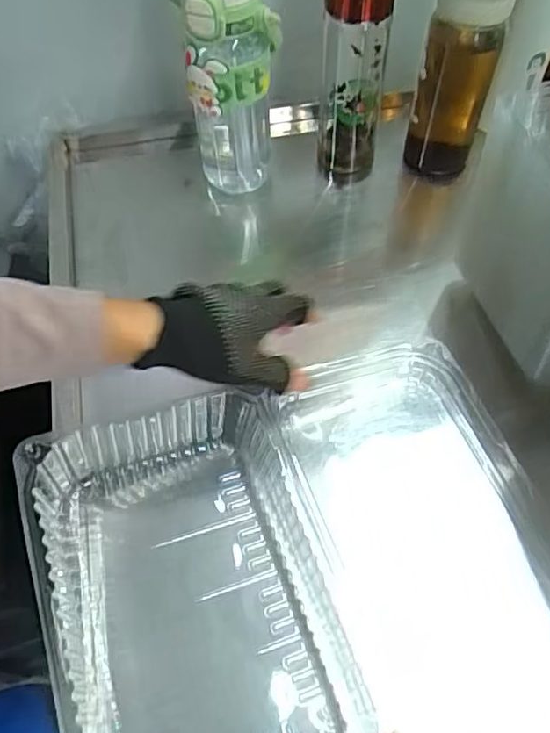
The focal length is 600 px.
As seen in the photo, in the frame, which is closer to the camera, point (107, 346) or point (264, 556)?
point (107, 346)

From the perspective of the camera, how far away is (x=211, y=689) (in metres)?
0.404

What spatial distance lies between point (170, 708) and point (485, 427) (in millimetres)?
318

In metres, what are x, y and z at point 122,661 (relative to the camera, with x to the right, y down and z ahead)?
(-0.104, 0.203, 0.416)

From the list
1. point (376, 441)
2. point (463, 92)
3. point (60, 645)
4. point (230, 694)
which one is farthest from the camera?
point (463, 92)

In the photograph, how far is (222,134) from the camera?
704 mm

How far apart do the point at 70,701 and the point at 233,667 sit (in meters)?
0.112

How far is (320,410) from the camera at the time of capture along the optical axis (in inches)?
20.97

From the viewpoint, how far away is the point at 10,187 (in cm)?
76.1

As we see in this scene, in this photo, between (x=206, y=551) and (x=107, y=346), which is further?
(x=206, y=551)

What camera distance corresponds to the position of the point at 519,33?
1.892 feet

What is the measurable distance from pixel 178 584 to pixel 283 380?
0.169 m

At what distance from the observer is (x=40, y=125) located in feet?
2.256

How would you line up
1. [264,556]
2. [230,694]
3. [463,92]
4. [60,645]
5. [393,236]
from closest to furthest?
1. [60,645]
2. [230,694]
3. [264,556]
4. [463,92]
5. [393,236]

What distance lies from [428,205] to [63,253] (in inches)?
17.89

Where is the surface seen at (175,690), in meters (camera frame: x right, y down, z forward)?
(-0.066, 0.217, 0.404)

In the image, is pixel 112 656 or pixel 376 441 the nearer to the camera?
pixel 112 656

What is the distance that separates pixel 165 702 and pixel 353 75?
565 mm

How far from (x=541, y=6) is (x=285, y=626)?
0.595 metres

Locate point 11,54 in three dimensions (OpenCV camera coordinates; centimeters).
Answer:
(-28.4, -33.7, 66.5)

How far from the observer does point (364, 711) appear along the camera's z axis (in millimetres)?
411

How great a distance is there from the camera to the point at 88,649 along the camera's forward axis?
1.307 feet

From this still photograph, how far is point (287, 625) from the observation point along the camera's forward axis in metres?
0.427
